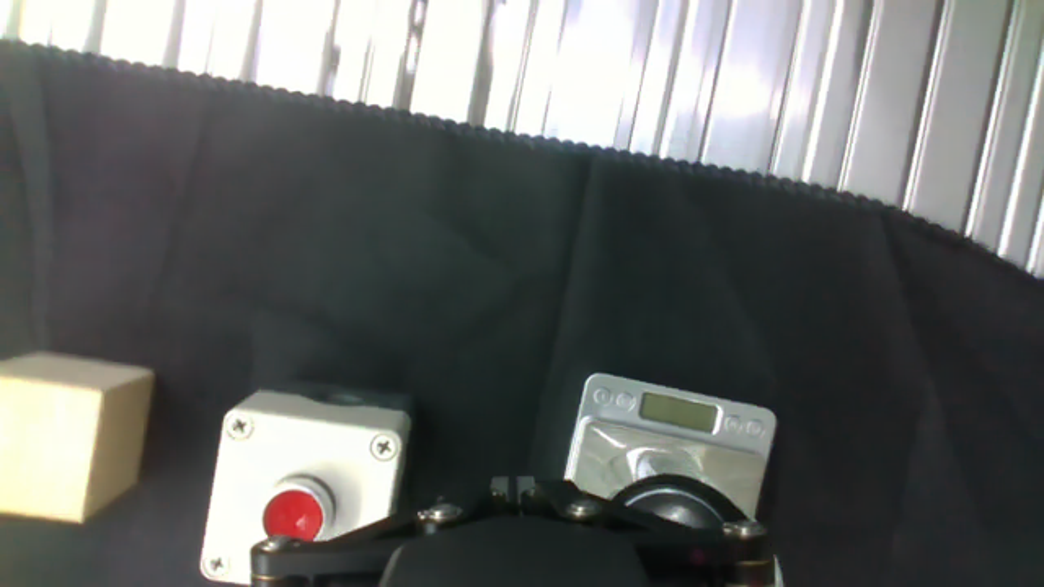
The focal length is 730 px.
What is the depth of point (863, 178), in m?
0.403
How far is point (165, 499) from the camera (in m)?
0.385
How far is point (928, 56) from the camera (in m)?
0.403
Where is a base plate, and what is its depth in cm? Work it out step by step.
Pixel: (669, 428)
Opposite edges: (574, 428), (765, 469)
Apparent span = sqrt((765 - 574)**2 + (469 - 428)**2) = 195 px
Real span ~ 10.5 cm
Depth = focal length * real span / apparent span = 730 * 10.5 / 195 = 39.3 cm
